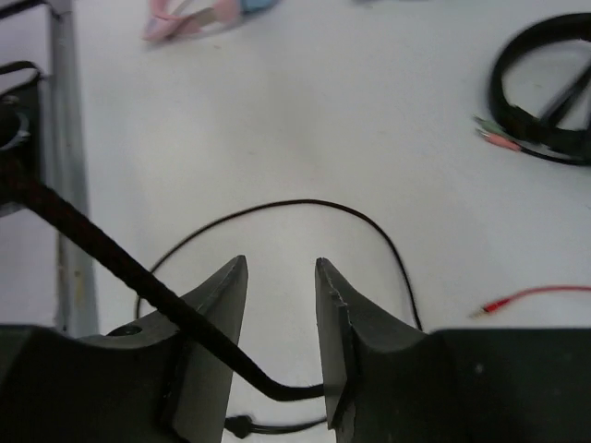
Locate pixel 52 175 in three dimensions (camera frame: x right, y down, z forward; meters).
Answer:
(-0.310, -0.065, 0.456)

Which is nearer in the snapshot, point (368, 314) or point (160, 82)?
point (368, 314)

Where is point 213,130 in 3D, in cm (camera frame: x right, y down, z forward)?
(-10.1, -11.9, 44.5)

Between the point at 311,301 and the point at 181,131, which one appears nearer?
the point at 311,301

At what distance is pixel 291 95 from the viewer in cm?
44.9

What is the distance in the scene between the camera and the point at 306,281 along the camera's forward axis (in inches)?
13.66

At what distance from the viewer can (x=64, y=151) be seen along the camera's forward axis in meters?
0.479

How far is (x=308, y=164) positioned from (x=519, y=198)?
0.701ft

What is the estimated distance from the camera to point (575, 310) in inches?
11.78

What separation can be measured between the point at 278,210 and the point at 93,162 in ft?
0.838

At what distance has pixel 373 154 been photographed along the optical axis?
39.4 centimetres

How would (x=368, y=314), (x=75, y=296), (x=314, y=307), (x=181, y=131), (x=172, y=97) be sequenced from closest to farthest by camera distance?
1. (x=368, y=314)
2. (x=314, y=307)
3. (x=75, y=296)
4. (x=181, y=131)
5. (x=172, y=97)

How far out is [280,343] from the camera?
0.326m

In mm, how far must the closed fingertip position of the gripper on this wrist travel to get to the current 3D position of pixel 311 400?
202

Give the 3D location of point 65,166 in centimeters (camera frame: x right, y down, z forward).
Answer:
(-30.1, -7.9, 46.7)

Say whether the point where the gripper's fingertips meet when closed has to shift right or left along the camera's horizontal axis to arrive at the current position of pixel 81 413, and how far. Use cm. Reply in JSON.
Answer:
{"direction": "left", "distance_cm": 1.7}

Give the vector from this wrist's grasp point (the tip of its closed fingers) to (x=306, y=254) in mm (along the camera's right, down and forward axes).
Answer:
(16, 10, 209)

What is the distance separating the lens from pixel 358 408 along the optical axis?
6.5 centimetres

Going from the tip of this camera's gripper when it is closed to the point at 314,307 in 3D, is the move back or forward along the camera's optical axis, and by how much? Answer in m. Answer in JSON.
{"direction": "forward", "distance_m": 0.186}

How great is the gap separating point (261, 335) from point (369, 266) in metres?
0.120

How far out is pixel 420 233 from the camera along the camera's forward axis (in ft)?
1.144

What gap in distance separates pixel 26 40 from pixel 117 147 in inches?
12.77

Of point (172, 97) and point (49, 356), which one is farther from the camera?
point (172, 97)

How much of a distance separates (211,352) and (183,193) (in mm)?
349

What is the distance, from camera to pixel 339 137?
0.411 m

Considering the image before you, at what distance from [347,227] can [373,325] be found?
285 mm

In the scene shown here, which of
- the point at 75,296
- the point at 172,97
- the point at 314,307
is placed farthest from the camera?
the point at 172,97
